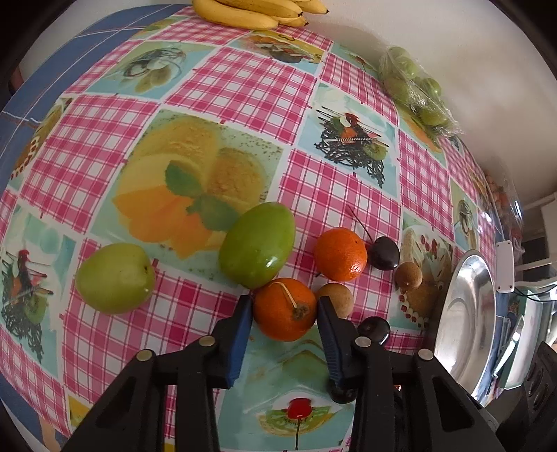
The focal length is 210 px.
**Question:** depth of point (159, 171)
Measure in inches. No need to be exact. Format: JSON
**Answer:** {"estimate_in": 5}

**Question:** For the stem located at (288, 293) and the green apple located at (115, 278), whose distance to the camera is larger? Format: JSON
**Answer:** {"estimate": "stem"}

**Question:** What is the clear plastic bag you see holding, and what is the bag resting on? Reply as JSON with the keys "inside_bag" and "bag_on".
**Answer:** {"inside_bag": "green fruit", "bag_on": "table"}

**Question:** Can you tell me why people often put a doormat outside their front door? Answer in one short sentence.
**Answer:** It lets people wipe dirt off their shoes before going inside.

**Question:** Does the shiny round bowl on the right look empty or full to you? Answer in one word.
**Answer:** Empty

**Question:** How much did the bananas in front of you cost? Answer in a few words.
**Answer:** Can't tell from the photo.

